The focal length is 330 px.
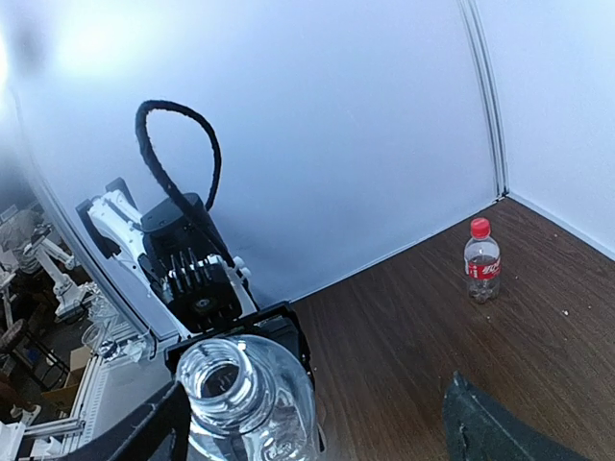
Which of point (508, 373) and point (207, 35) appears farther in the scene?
point (207, 35)

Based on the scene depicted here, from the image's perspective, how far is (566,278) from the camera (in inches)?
18.53

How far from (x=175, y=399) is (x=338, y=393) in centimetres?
46.4

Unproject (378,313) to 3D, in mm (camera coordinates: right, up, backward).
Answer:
(126, -163, -601)

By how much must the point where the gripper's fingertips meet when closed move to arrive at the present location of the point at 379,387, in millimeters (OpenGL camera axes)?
(104, -196, -374)

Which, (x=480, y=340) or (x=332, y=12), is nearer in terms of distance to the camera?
(x=480, y=340)

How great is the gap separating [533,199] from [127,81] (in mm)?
932

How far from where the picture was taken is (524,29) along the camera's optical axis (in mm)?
465

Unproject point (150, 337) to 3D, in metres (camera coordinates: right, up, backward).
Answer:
(-0.413, -0.278, -0.731)

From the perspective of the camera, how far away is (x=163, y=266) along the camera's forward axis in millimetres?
235

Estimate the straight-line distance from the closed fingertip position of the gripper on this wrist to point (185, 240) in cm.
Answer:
17.9

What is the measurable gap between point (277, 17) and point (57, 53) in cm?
43.9

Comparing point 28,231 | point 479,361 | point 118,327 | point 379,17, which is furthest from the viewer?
point 118,327

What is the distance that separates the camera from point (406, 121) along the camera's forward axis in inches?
25.97

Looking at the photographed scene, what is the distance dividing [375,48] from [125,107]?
501 millimetres

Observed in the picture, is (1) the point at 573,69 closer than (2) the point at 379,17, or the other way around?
(1) the point at 573,69

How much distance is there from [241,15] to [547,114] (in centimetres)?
63.4

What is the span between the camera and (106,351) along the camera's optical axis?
749 millimetres

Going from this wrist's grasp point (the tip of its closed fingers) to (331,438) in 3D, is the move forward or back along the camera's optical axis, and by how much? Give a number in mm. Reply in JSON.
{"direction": "forward", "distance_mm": 325}

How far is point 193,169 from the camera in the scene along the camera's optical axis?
0.598 meters

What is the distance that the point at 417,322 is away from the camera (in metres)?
0.549

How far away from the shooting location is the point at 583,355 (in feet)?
1.132

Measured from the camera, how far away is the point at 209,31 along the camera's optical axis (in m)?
0.498

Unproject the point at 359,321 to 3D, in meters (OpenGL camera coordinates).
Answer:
(0.091, -0.177, -0.602)

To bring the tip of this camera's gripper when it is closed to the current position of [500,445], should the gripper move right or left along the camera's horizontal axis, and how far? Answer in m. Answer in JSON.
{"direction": "right", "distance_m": 0.043}

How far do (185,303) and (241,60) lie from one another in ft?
1.690

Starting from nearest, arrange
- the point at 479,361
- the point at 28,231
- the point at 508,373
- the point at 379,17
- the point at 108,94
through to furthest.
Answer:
1. the point at 508,373
2. the point at 479,361
3. the point at 108,94
4. the point at 379,17
5. the point at 28,231
